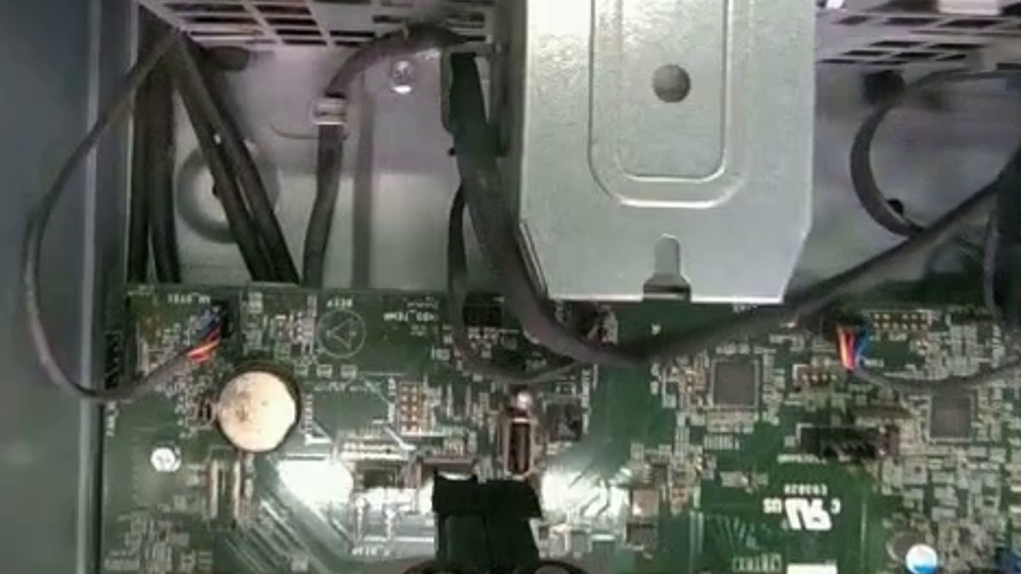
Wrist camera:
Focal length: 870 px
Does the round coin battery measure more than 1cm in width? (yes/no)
yes

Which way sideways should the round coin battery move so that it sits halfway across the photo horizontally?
right

